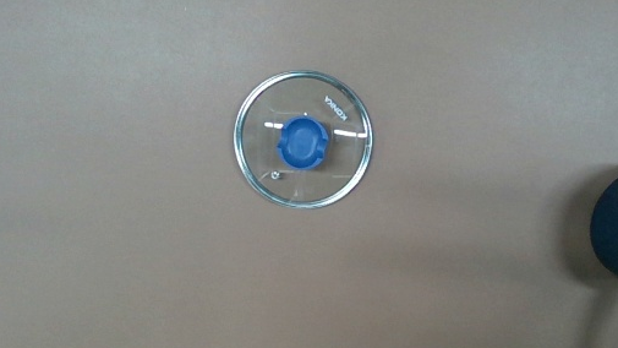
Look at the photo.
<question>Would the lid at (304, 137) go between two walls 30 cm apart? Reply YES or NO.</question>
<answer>YES</answer>
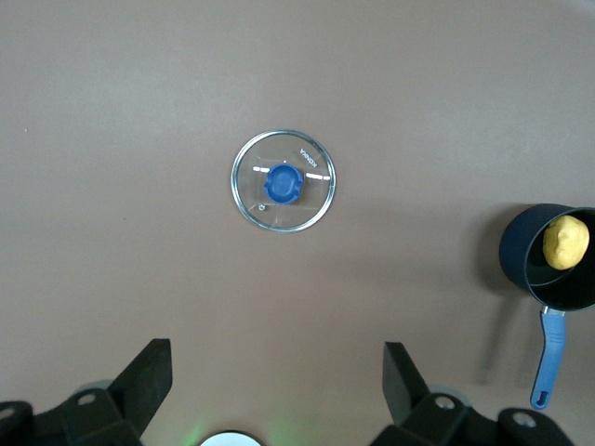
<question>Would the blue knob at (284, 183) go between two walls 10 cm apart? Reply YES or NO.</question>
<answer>YES</answer>
